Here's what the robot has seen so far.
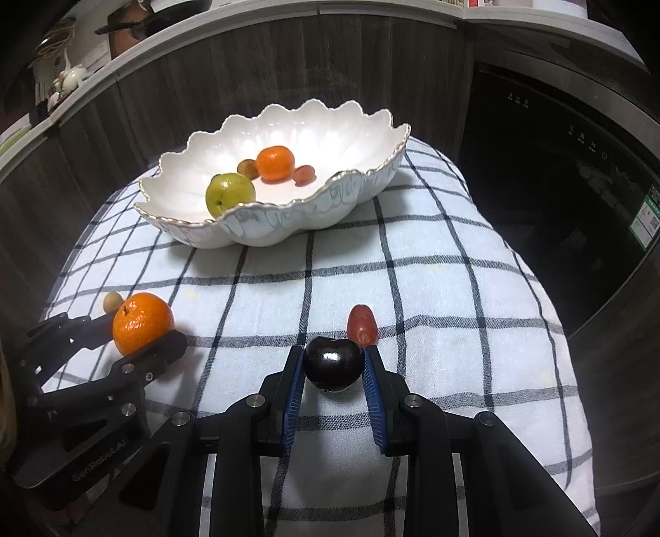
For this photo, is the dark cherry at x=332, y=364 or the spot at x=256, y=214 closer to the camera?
the dark cherry at x=332, y=364
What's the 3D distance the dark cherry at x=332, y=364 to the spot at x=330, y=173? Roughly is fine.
9 inches
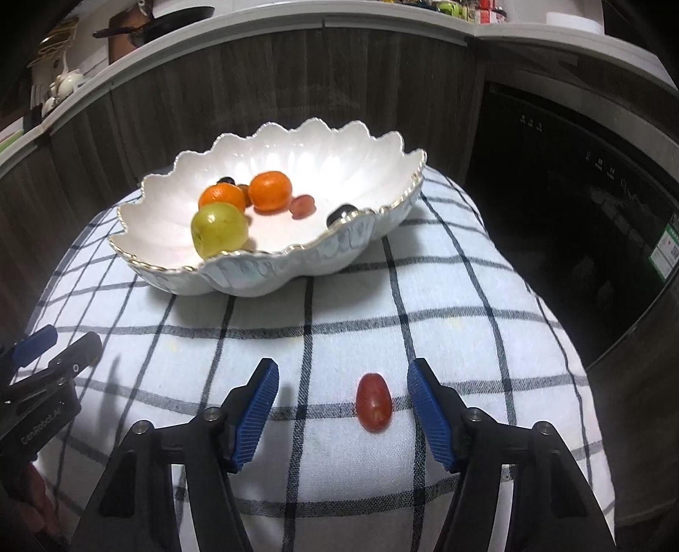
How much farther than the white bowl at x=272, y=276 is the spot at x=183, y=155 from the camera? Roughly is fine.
4 inches
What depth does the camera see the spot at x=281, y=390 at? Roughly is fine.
5 inches
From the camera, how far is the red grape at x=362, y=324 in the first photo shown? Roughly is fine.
6 inches
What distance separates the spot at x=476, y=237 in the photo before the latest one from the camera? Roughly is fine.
8 inches
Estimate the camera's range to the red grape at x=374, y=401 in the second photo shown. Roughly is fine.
5 inches
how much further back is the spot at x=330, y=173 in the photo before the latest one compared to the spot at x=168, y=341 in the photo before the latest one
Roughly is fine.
6 inches
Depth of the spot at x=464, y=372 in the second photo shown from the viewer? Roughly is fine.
5 inches
